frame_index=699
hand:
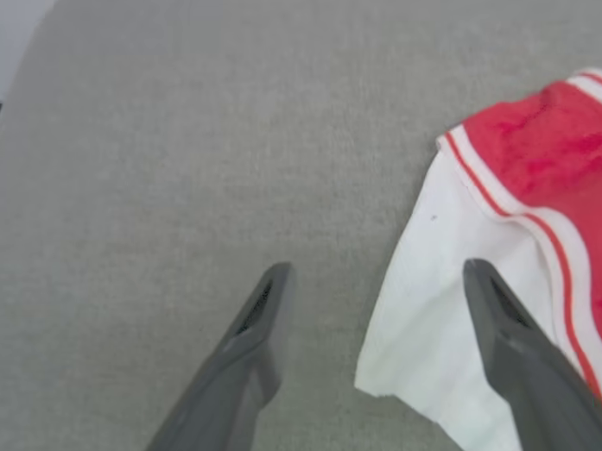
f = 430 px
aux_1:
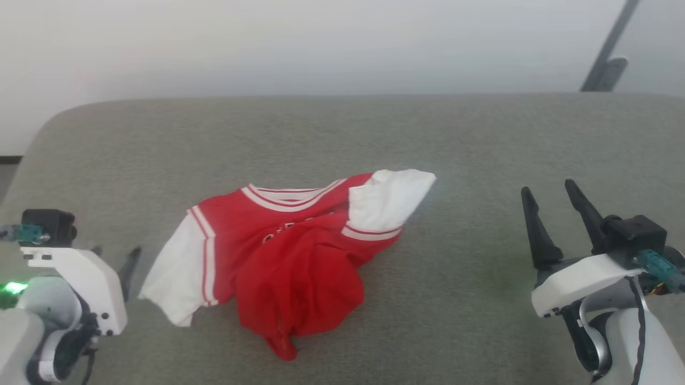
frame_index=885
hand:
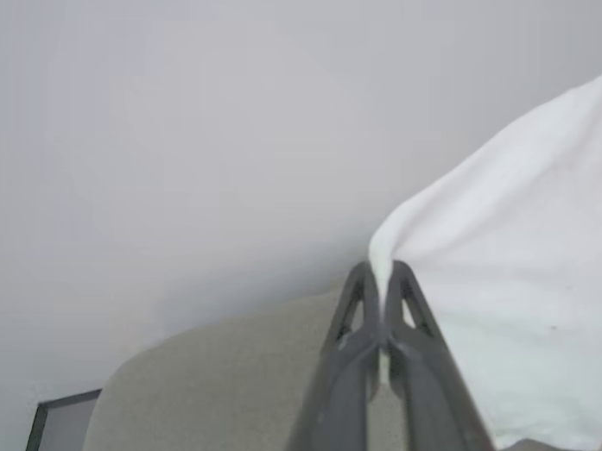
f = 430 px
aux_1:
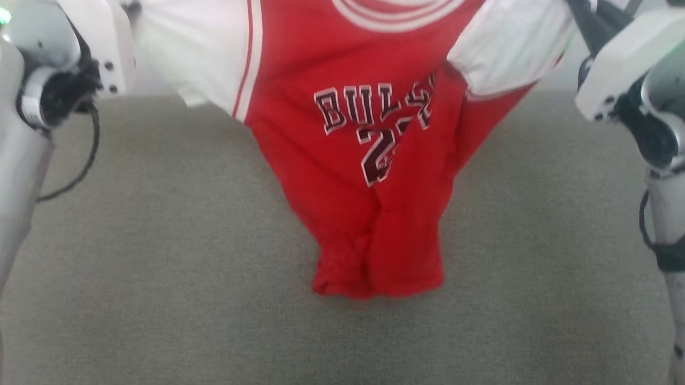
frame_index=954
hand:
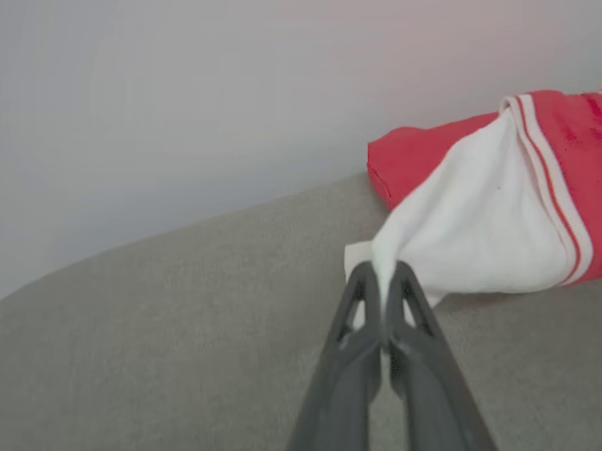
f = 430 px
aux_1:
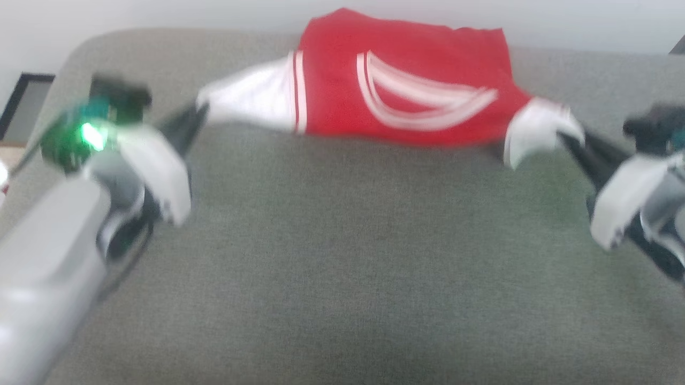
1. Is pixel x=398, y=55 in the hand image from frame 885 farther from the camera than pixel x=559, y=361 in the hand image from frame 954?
Yes
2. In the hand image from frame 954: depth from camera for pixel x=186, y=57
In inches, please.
16.1 in
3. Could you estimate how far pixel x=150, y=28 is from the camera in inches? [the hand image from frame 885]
14.9 in
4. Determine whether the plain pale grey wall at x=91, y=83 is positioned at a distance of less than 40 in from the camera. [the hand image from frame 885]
Yes
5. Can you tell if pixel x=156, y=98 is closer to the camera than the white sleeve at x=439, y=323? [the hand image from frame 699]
No
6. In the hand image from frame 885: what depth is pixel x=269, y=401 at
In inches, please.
16.0 in
